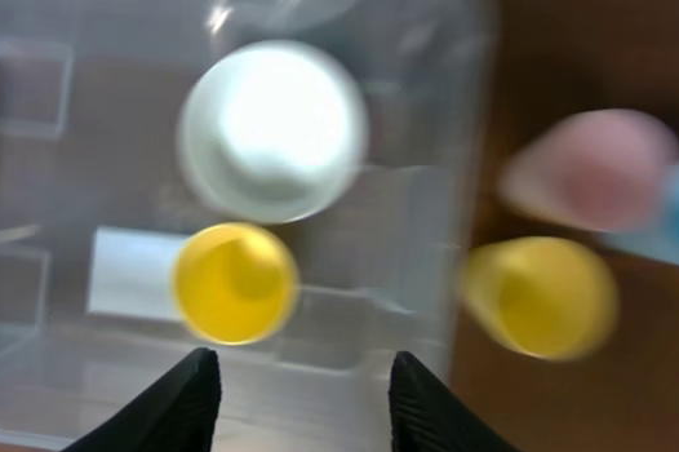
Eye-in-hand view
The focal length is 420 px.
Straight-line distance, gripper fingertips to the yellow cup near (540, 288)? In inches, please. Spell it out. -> eleven inches
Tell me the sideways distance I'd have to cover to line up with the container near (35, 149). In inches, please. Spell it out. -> left by nine inches
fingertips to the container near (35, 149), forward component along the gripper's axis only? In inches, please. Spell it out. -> eleven inches
